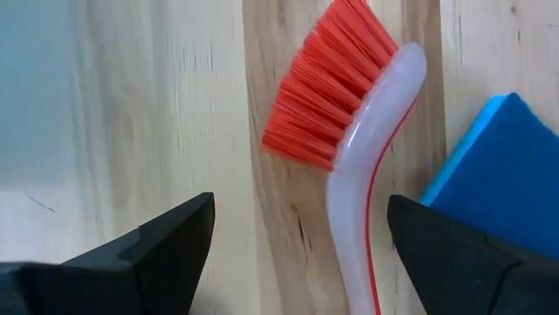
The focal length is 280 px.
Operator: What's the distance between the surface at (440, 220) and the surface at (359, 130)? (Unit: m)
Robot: Looks like 0.039 m.
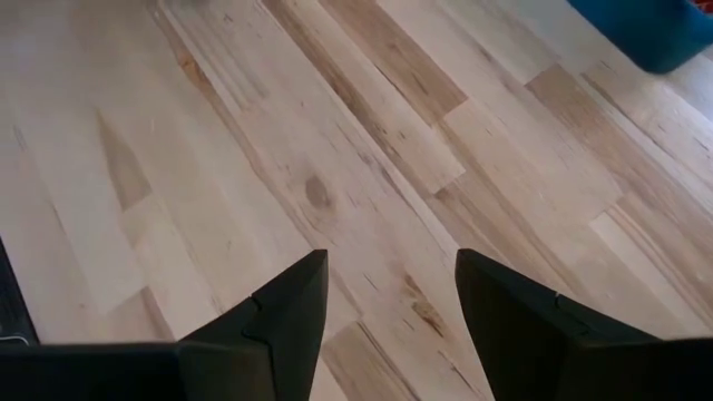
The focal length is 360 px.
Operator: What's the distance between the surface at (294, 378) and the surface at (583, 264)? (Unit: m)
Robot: Looks like 0.261 m.
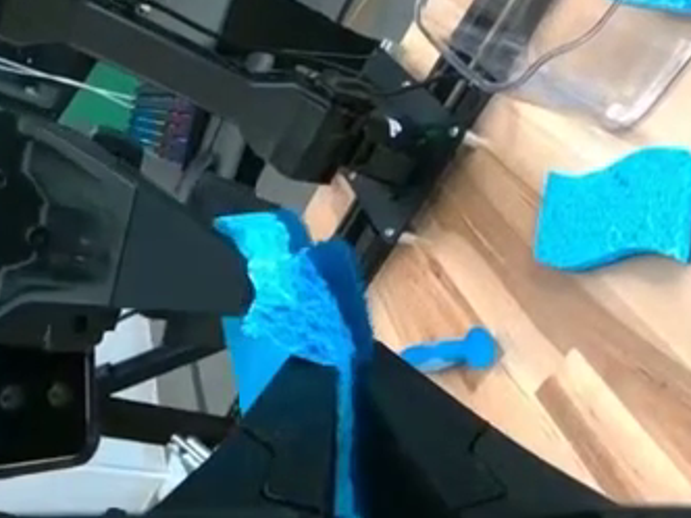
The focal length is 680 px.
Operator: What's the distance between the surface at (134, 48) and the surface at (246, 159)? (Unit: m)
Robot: Looks like 0.422 m.
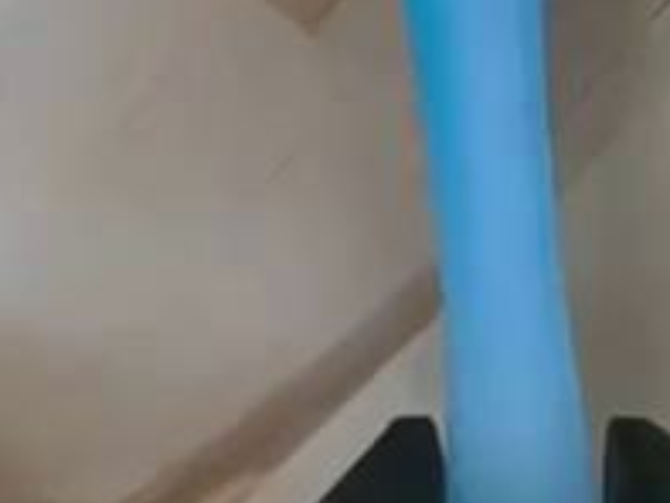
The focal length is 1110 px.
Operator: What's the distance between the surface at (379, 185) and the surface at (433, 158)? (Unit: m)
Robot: Looks like 0.010 m.
